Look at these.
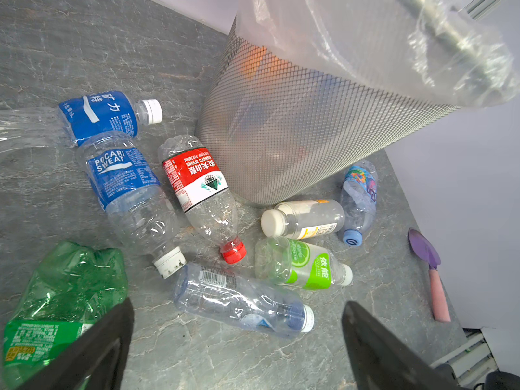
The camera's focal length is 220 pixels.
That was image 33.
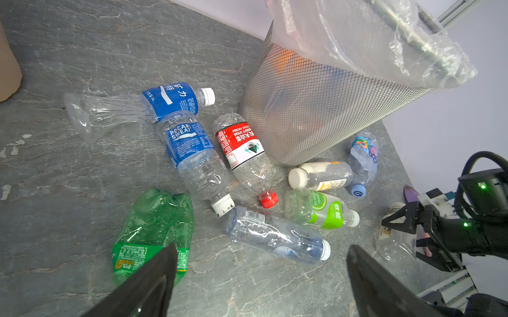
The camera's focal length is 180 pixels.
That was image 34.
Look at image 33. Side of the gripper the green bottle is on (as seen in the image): left
